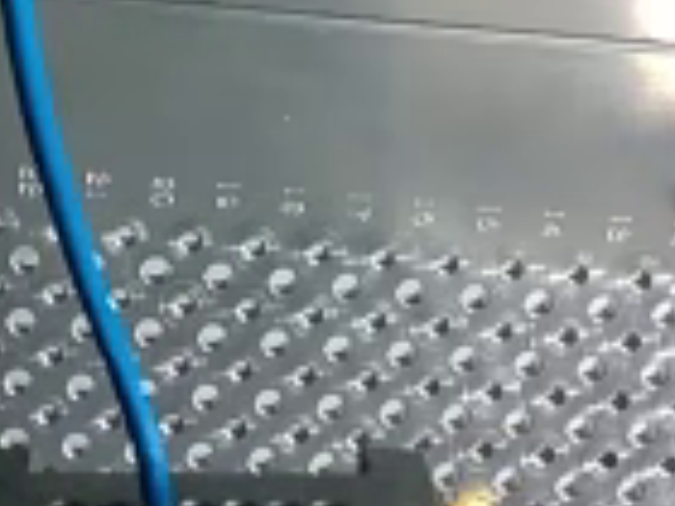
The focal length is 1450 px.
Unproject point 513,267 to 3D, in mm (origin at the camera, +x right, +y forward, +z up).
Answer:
(54, 460, -5)

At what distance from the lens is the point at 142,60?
42.7cm

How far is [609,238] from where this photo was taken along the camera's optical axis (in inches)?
18.02

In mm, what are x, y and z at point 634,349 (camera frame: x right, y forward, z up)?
(92, 468, -31)

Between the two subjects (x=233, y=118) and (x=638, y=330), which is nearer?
(x=233, y=118)

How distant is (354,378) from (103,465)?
85 mm

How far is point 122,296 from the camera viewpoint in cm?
44.6

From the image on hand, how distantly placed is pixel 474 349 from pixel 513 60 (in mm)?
90

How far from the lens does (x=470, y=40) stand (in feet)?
1.435

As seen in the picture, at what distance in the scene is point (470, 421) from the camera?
18.46 inches

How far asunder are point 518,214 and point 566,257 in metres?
0.021

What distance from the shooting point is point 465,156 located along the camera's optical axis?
1.464ft

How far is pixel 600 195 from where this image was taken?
1.489ft

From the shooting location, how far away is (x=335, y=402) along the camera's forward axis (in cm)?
46.4

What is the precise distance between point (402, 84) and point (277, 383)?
100 millimetres

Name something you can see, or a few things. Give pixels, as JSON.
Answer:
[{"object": "blue cable", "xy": [50, 142]}]
